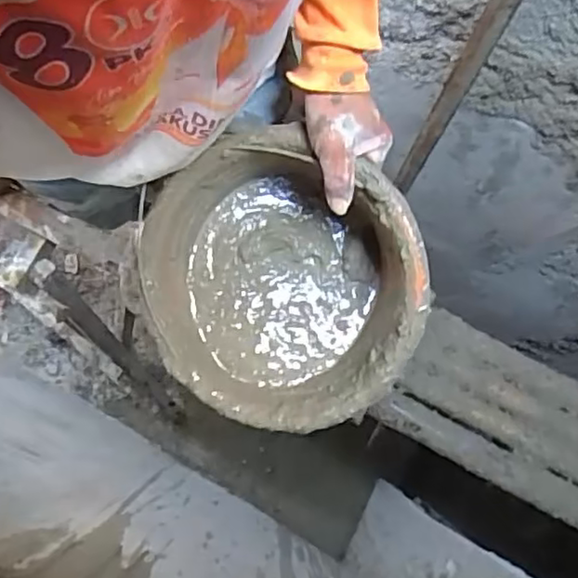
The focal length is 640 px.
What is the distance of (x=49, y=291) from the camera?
4.846 ft

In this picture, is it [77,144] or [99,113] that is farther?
[77,144]

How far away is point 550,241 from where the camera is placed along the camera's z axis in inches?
65.13

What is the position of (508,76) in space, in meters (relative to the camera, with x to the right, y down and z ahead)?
(0.403, -0.390, 1.163)

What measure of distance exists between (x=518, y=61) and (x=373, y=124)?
747 mm

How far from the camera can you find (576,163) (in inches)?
50.10

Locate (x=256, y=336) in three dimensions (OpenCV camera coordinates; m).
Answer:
(-0.032, 0.046, 0.627)

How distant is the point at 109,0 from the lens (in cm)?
24.3

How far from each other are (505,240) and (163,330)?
4.652 feet

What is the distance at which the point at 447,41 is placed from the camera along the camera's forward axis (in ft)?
3.832

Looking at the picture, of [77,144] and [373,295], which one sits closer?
[77,144]

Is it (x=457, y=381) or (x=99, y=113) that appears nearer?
(x=99, y=113)

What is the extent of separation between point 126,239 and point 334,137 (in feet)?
3.040

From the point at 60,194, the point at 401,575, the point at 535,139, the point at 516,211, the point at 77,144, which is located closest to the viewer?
the point at 77,144

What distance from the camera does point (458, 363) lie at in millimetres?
1322

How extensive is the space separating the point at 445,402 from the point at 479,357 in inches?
4.63

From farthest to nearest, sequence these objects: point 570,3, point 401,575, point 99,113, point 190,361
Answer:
point 401,575, point 570,3, point 190,361, point 99,113

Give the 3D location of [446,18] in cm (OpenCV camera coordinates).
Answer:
(27.6, -47.6, 110.3)

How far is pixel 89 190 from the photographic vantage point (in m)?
0.719

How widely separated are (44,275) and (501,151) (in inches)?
41.83

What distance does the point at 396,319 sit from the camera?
0.552 metres

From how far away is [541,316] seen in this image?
7.317ft

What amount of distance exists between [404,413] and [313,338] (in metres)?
0.722
